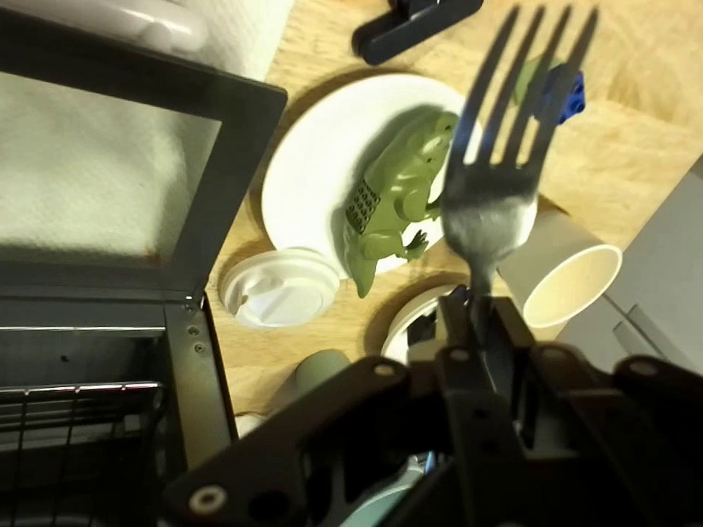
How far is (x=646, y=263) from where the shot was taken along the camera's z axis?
5.638 ft

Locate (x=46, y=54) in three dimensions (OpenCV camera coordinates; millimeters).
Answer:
(-123, -85, 226)

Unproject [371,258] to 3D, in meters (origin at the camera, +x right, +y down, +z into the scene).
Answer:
(0.015, -0.004, 0.395)

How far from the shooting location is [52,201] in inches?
12.73

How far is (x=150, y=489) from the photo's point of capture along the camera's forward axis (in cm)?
37.4

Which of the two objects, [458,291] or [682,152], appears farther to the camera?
[682,152]

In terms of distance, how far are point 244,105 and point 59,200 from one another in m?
0.135

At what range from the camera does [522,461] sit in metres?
0.084

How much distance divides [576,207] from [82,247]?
438 mm

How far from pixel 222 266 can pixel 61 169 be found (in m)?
0.130

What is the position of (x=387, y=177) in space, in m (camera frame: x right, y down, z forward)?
(0.024, -0.057, 0.357)

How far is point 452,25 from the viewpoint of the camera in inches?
13.34

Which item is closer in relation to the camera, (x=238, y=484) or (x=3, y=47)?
(x=238, y=484)

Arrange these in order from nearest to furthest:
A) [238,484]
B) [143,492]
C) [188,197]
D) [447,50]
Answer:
1. [238,484]
2. [188,197]
3. [447,50]
4. [143,492]

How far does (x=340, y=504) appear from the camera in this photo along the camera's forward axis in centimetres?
10.7

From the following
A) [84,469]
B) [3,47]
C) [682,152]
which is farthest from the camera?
[682,152]

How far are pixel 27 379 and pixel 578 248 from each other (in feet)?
1.294

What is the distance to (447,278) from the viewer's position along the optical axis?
0.520 meters

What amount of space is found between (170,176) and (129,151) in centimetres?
2.6

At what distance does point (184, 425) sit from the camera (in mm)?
318

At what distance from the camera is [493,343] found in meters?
0.154

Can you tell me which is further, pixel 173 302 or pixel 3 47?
pixel 173 302

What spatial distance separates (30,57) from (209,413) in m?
0.208
